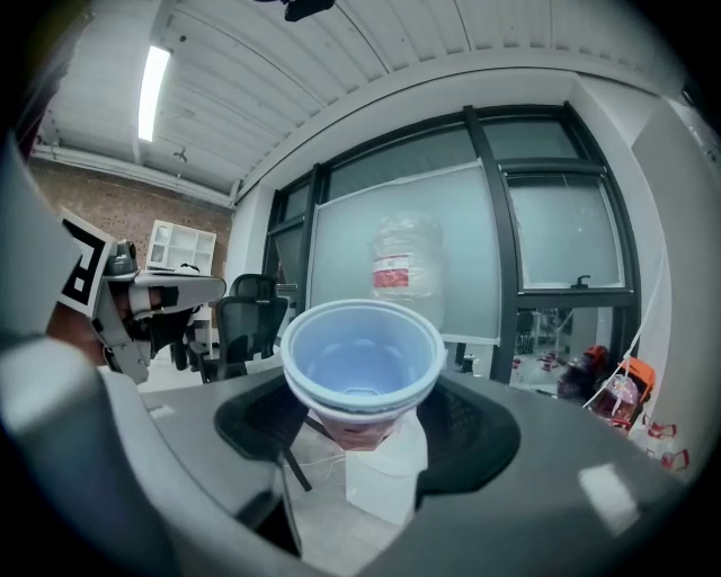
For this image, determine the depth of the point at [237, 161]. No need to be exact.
173 centimeters
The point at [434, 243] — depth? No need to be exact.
50 centimeters
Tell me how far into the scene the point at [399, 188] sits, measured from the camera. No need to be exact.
122 centimeters
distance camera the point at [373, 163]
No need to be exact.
147 centimeters
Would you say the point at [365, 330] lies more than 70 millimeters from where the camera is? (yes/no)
yes
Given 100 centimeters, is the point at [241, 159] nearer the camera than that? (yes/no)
no
